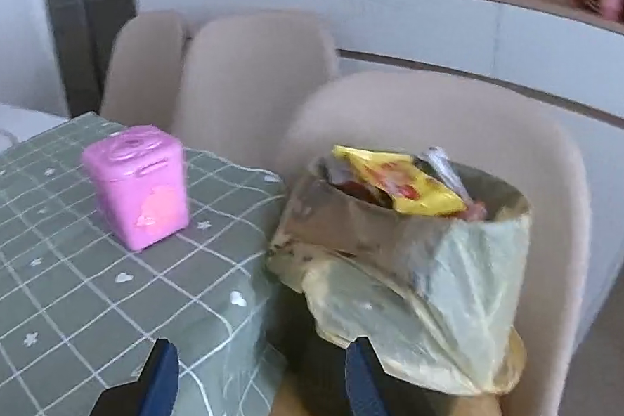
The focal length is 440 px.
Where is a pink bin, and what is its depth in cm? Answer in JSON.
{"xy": [137, 171], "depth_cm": 35.6}
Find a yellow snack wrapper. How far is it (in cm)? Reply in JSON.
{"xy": [414, 192], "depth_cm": 34.1}
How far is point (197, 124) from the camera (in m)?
1.08
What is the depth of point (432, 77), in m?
0.45
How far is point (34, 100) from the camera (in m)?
2.07
